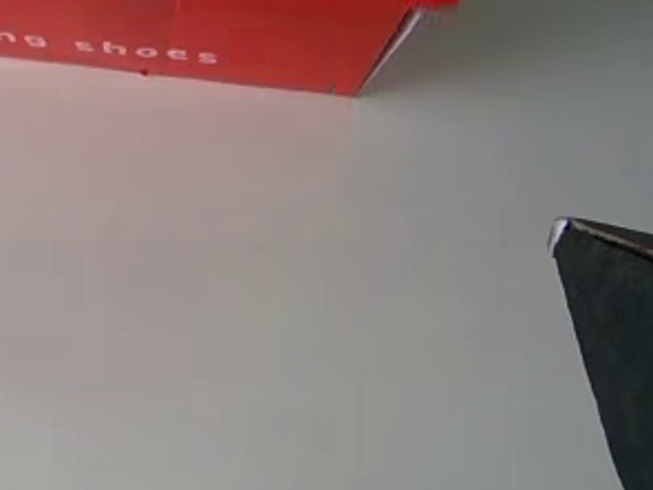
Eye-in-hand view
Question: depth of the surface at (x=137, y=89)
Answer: Approx. 237 millimetres

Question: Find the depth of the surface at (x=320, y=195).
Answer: Approx. 241 millimetres

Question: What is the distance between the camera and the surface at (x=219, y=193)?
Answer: Approx. 236 millimetres

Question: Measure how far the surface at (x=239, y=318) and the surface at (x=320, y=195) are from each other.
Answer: Approx. 41 millimetres

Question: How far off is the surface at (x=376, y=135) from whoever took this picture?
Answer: Approx. 248 millimetres

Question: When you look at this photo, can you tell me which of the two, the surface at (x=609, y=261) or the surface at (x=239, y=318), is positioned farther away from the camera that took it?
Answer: The surface at (x=239, y=318)

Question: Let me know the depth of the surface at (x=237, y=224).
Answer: Approx. 235 millimetres

